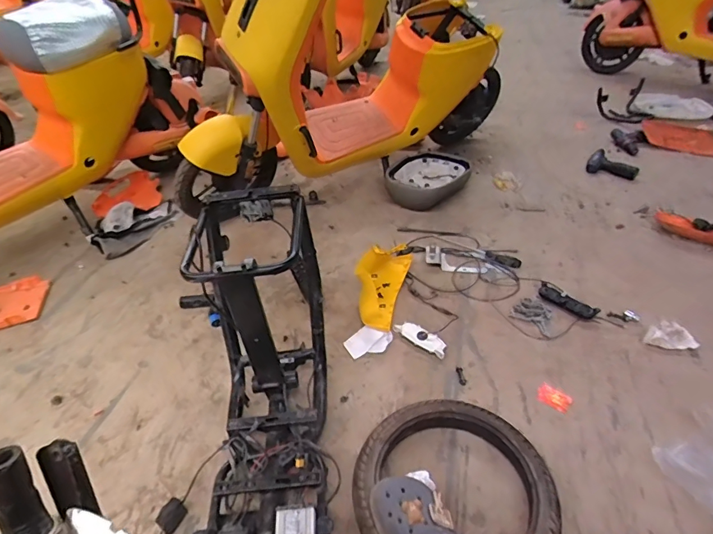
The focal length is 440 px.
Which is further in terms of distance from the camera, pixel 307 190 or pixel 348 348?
pixel 307 190

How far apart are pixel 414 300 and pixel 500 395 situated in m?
0.361

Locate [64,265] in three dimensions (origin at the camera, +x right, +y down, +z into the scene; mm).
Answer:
(-983, -5, 1475)

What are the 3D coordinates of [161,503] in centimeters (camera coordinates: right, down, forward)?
(-38.1, 46.3, 85.6)

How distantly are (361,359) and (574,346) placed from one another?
0.558m

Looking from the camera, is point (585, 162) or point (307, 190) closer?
point (307, 190)

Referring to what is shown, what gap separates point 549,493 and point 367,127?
1.352 meters

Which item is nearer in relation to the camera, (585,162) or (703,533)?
(703,533)

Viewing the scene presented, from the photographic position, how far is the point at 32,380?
1.101 metres

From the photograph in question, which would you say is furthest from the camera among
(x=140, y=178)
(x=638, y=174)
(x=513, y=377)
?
(x=638, y=174)

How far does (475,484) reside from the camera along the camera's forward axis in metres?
0.863

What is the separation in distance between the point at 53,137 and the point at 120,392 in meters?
0.948

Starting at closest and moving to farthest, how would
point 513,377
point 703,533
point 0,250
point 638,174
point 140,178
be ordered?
point 703,533 < point 513,377 < point 0,250 < point 140,178 < point 638,174

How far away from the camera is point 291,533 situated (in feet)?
2.431

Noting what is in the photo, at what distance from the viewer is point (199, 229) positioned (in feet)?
2.922

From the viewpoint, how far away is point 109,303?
4.253ft

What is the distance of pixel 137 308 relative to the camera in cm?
127.9

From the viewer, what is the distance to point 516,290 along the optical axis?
131.2 cm

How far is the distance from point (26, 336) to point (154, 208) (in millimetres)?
650

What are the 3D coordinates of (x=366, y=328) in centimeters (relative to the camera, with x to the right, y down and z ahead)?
(2.8, 16.6, 117.0)

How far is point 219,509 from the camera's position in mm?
808

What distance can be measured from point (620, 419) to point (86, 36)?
180.3cm

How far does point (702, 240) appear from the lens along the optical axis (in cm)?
155.5
